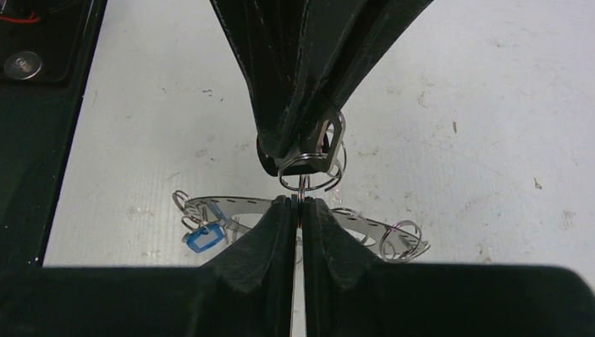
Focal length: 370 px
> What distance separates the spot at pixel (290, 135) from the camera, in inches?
I'd estimate 5 in.
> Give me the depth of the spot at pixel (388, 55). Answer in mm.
Depth: 376 mm.
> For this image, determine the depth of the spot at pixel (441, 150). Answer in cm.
34 cm, roughly.
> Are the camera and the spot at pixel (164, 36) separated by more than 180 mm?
yes
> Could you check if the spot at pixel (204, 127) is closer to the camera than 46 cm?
yes
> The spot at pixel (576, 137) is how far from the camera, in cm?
The depth is 36 cm.
